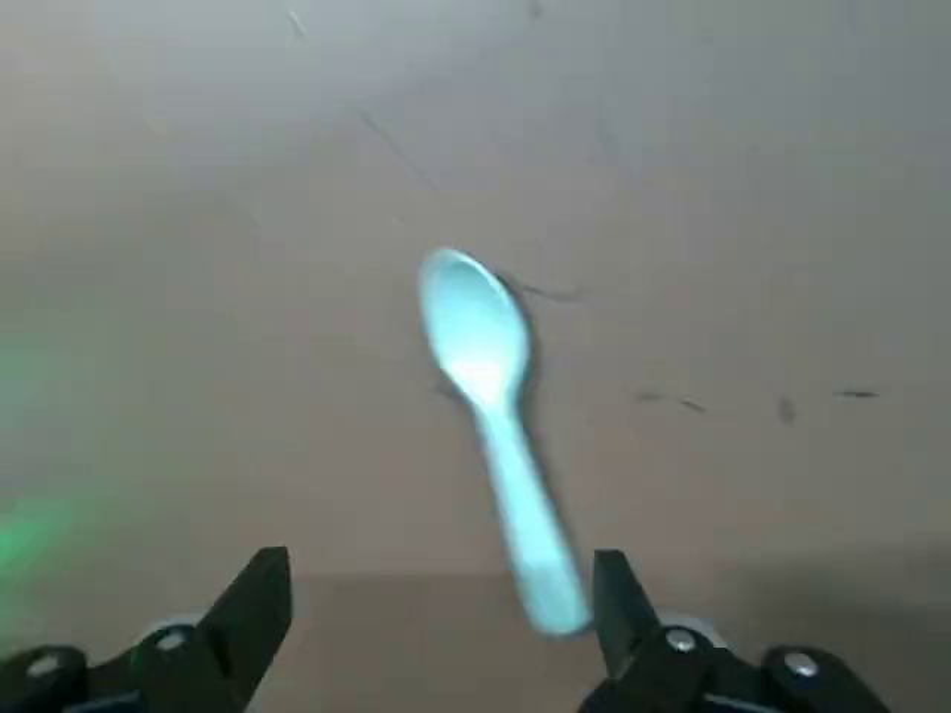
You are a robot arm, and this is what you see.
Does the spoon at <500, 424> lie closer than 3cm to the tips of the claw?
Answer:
nope
